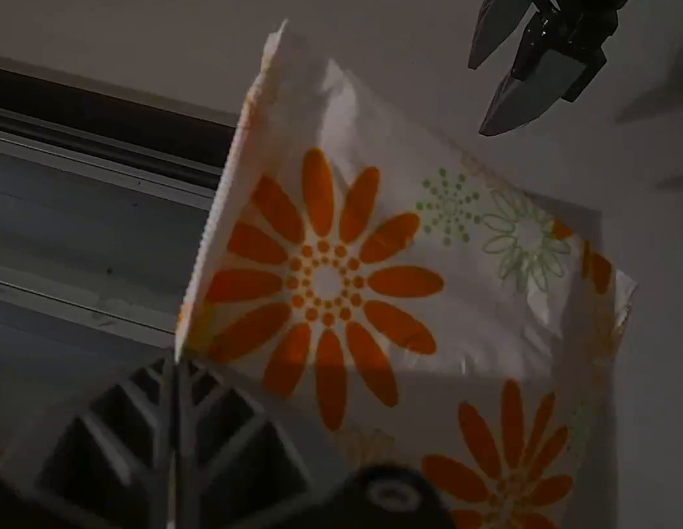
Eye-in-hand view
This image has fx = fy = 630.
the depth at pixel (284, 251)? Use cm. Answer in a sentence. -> I'd estimate 14.2 cm.
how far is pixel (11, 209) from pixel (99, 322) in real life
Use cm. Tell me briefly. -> Around 17.9 cm, point to point.
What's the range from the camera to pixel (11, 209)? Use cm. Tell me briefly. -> 49.5 cm or so.
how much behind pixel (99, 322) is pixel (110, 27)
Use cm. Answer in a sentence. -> The gap is 16.3 cm.
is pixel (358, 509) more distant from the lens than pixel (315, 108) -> no
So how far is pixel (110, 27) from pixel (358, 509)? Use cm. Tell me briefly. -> 58.5 cm
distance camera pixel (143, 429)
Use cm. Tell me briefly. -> About 10.0 cm from the camera.
